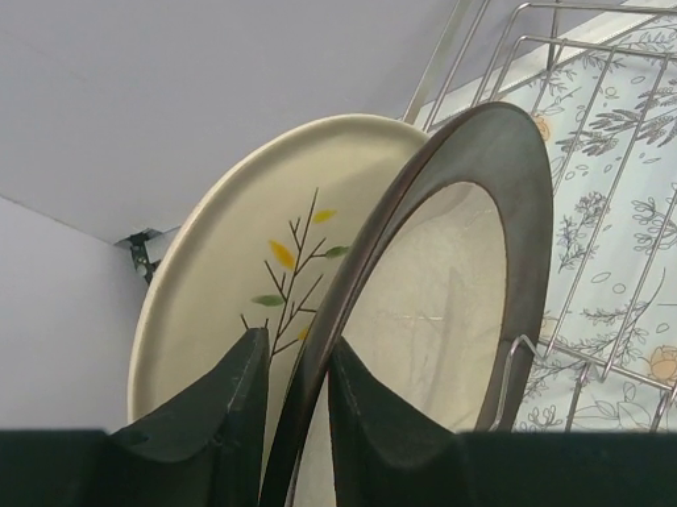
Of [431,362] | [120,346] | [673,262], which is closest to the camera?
[431,362]

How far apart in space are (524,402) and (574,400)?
0.088 feet

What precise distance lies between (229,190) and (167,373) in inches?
2.80

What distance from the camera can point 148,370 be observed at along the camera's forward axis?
179mm

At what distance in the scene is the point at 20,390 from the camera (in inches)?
10.50

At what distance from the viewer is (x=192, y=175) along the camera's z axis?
0.38 m

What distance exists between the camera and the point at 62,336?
12.54 inches

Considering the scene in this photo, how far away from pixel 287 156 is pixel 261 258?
42 mm

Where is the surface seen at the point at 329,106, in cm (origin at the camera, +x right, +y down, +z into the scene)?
(-0.6, -10.3, 36.7)

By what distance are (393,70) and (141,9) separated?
16.9 centimetres

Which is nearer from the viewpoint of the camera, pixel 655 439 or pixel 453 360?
pixel 655 439

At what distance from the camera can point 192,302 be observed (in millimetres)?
187

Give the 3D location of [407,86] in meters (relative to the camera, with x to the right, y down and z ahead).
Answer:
(0.048, -0.117, 0.374)

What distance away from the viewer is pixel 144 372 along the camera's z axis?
17.7cm

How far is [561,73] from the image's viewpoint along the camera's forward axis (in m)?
0.36

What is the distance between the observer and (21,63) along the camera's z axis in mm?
253

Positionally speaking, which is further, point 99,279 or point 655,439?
point 99,279

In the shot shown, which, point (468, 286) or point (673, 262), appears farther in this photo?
point (673, 262)

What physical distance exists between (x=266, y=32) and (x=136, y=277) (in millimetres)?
243

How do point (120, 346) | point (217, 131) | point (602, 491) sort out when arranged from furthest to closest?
point (120, 346) → point (217, 131) → point (602, 491)

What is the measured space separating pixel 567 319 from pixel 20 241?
1.140 ft

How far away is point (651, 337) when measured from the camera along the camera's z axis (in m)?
0.30

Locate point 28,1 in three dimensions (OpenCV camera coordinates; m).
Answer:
(-0.141, -0.115, 0.229)
